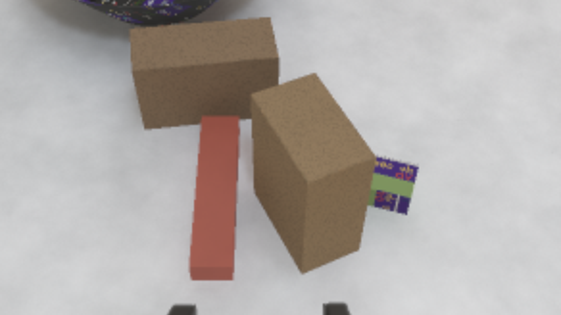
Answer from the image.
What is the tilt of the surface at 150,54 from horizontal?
0°.

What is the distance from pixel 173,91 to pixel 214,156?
6.2 cm.

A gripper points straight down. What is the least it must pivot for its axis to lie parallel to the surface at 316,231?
0°.

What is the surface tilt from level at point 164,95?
90°.

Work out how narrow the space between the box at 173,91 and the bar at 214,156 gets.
0.7 cm.

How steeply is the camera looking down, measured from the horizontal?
51°.

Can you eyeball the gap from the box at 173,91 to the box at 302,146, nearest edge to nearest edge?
6.5 cm.

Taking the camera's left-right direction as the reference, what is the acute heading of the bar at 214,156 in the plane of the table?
90°.

